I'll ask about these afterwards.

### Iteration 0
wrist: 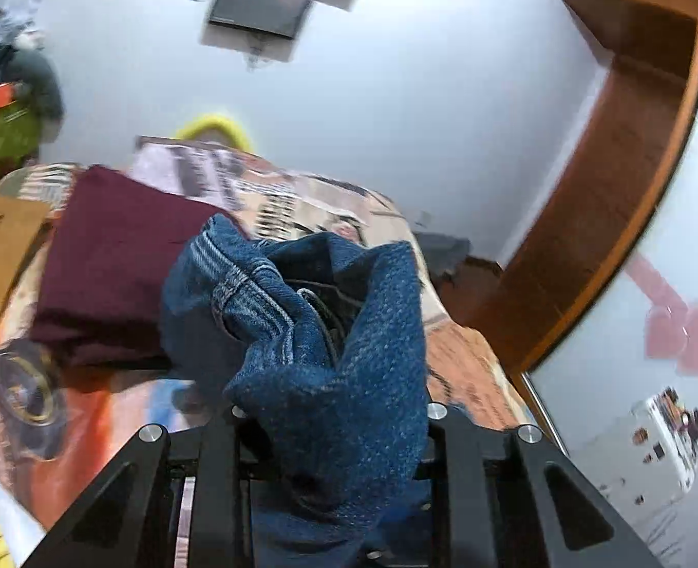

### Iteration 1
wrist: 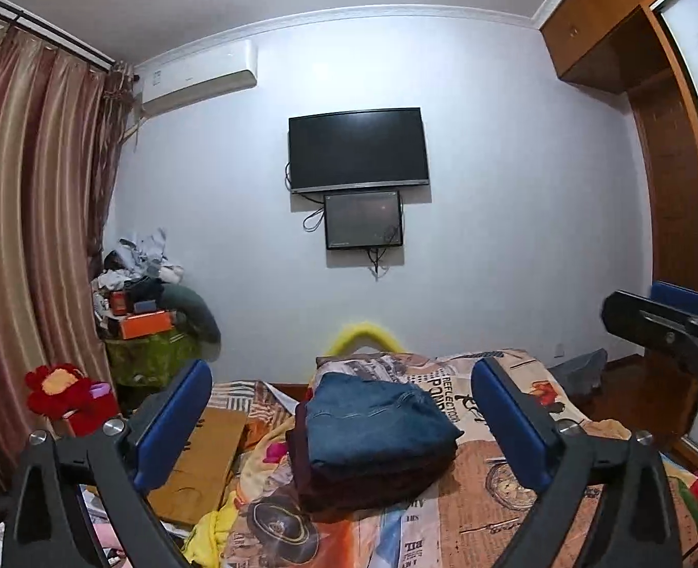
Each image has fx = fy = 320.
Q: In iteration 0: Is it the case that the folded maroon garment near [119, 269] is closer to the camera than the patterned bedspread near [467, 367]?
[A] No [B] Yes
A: B
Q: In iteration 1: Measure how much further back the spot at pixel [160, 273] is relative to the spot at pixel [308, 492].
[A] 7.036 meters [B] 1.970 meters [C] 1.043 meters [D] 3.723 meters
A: C
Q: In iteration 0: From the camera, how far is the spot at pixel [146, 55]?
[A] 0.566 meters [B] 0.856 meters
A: B
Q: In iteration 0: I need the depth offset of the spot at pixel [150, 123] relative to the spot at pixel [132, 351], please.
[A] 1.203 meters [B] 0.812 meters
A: B
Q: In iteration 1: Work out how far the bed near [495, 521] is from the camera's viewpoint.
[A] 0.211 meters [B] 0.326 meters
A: B
